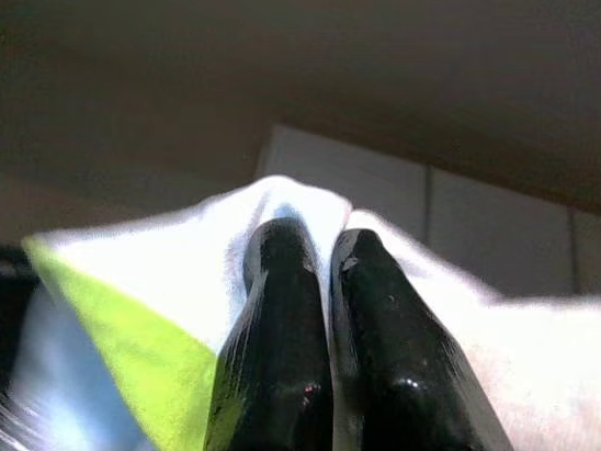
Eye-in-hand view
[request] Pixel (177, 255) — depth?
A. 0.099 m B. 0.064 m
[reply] A
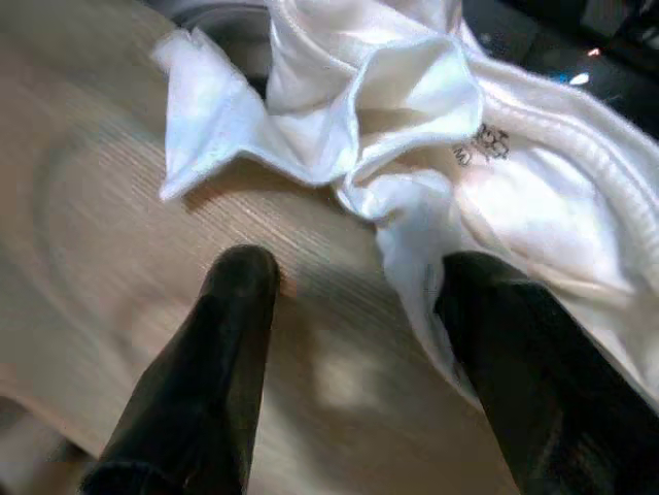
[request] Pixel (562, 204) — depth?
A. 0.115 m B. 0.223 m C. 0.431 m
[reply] A
